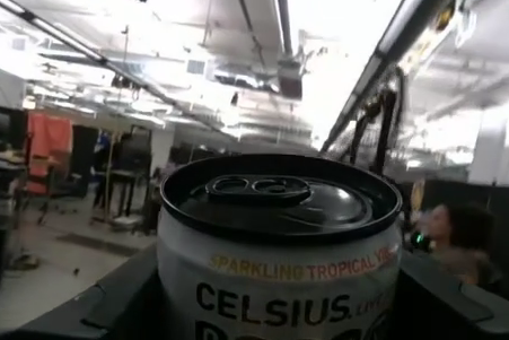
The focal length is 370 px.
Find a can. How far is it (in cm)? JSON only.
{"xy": [279, 232], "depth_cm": 6.9}
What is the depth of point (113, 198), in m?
5.811
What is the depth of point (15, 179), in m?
4.170
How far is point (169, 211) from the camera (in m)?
0.079
